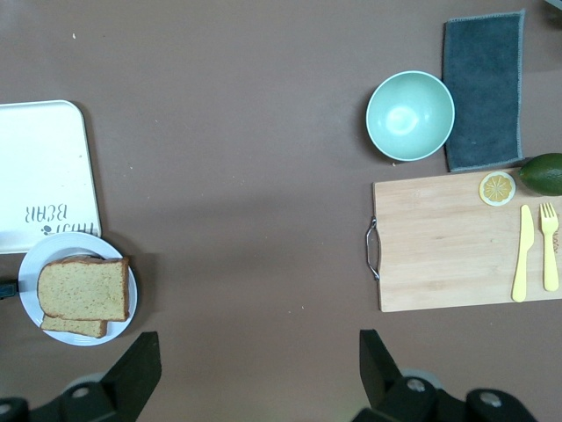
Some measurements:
Query: Moving the plate located at column 57, row 246 toward the dark grey cloth located at column 483, row 52: up or down, as seen in the picture?
Result: up
Query: Answer up or down. In the frame, which way is the lemon slice from the dark grey cloth located at column 483, row 52?
Result: down
Query: Pick the wooden cutting board located at column 450, row 245 as your reference: is the plate located at column 57, row 246 to the left or to the right in the frame?
Result: left
Query: With the dark grey cloth located at column 483, row 52 as reference, answer right or left: where is the plate located at column 57, row 246 in the image?
Result: left
